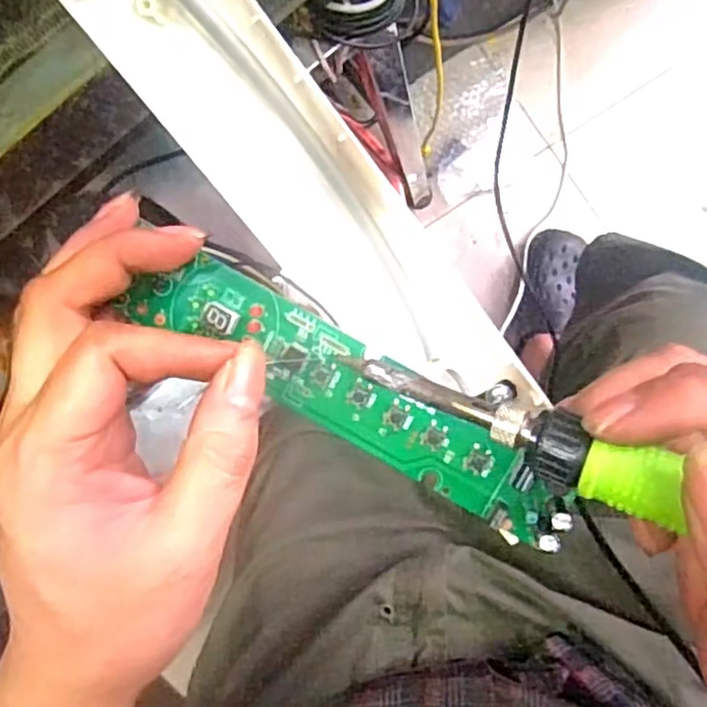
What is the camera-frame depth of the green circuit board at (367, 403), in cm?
24.2
